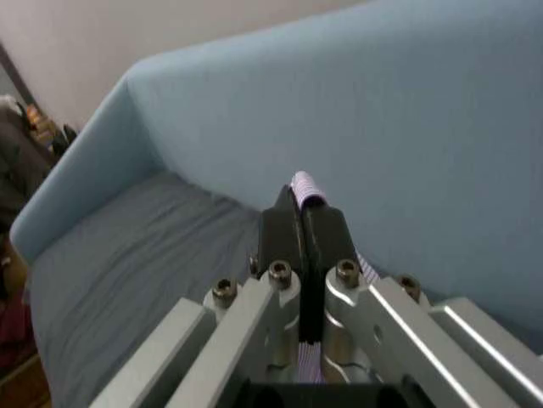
Operator: Which is at less depth: point (218,263) or point (432,160)?
Robot: Point (432,160)
Operator: Which is at less depth: point (436,73) or point (261,164)?
Robot: Point (436,73)
Operator: Which is at less depth: point (456,238) or point (59,354)?
Robot: Point (456,238)
Operator: From where this photo was taken, how far away is point (71,360)?
Robot: About 577 mm
